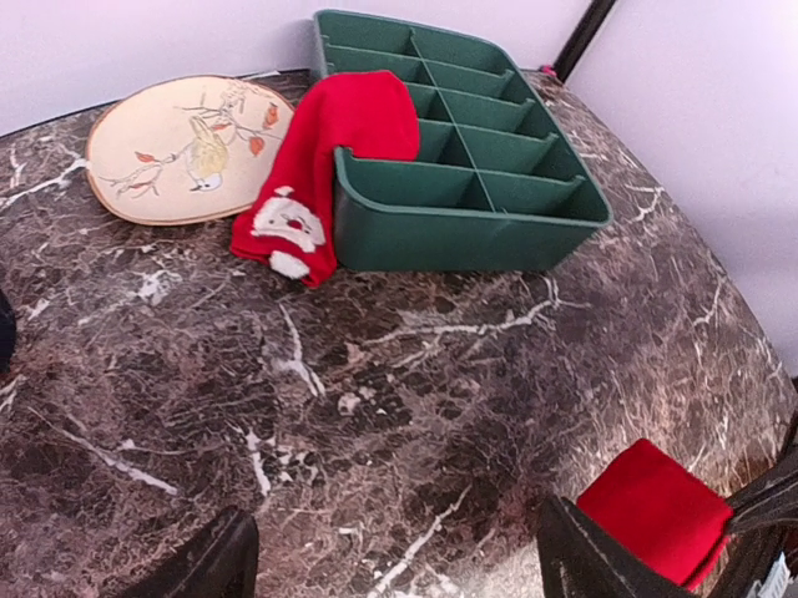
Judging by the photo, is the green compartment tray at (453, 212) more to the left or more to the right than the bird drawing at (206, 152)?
right
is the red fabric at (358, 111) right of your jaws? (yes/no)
no
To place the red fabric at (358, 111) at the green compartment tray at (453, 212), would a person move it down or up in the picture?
down
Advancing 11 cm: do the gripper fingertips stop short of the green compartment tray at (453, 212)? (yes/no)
yes
